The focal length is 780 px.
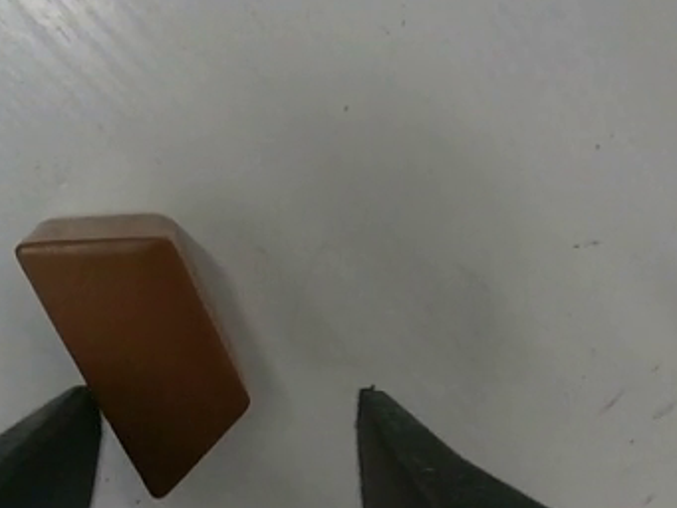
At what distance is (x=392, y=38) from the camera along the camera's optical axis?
0.16m

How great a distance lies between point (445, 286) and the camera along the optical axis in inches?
6.74

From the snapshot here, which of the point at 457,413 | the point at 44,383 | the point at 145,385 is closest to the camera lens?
the point at 145,385

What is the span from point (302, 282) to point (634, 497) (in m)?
0.10

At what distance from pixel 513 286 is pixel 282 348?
2.04 inches

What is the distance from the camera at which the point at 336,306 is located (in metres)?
0.17

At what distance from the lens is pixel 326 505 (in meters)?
0.18

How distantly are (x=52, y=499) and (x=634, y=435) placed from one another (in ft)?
0.45

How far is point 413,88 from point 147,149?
0.06 m

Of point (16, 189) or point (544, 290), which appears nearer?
point (16, 189)

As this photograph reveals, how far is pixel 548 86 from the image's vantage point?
0.17 m

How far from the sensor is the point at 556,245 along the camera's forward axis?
0.572 ft

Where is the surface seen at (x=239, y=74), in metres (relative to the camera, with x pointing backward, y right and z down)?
(-0.154, -0.020, -0.035)

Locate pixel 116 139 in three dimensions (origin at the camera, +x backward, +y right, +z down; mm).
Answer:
(-151, -44, -22)

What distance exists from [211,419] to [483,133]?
0.08 metres

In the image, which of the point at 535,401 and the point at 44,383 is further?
the point at 535,401

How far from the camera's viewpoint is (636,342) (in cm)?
18.3

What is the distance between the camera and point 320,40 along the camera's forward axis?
15.6cm

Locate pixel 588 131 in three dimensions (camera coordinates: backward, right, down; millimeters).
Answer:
(-171, 52, -25)

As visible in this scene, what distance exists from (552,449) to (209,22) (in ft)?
0.40

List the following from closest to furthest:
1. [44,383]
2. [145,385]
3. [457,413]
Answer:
[145,385], [44,383], [457,413]

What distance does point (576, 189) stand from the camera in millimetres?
173
